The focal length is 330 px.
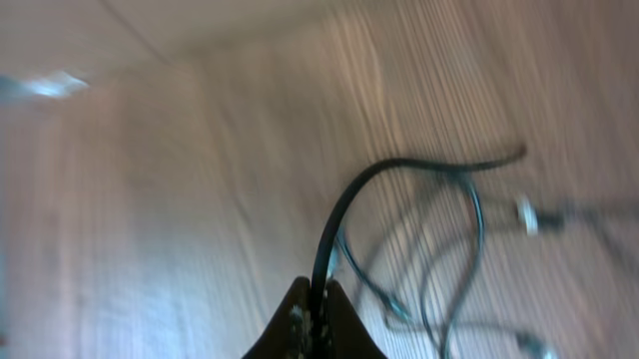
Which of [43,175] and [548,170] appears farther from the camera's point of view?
[43,175]

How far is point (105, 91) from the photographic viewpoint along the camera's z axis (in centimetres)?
34.6

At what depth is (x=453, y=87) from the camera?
1.056 feet

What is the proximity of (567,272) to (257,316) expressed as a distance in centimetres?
28.6

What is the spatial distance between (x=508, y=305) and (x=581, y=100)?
211mm

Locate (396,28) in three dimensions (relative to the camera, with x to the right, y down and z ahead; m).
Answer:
(0.080, -0.158, 0.335)

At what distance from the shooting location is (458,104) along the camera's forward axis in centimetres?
31.9

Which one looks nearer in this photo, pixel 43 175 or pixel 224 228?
pixel 224 228

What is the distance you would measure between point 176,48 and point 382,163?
25.1 cm

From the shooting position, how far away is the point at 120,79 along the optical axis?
347 mm

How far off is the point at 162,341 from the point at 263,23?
0.334 metres

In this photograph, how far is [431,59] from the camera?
328 mm

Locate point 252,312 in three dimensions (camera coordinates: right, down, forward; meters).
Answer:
(-0.064, 0.124, 0.302)

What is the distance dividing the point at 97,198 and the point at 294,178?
20.4cm

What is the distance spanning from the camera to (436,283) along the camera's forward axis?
29.6 centimetres

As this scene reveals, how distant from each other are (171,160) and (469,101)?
30.5 centimetres

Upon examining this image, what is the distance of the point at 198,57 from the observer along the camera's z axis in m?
0.345

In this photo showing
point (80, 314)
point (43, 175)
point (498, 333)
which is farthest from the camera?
point (43, 175)

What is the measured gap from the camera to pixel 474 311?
0.290m

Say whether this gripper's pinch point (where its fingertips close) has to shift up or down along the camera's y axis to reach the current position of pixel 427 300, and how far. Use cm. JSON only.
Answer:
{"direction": "down", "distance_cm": 7.6}

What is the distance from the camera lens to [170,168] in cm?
32.8

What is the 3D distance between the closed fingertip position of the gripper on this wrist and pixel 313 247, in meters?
0.214

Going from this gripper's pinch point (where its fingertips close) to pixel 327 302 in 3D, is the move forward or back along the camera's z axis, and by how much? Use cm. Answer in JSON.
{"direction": "back", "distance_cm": 1.8}

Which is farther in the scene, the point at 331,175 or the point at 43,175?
the point at 43,175

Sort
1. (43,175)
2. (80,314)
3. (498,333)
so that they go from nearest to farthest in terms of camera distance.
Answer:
1. (498,333)
2. (80,314)
3. (43,175)

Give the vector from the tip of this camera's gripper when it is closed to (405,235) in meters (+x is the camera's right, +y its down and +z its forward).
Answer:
(0.081, 0.018, 0.208)

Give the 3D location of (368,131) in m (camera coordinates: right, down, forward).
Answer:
(0.048, -0.049, 0.321)
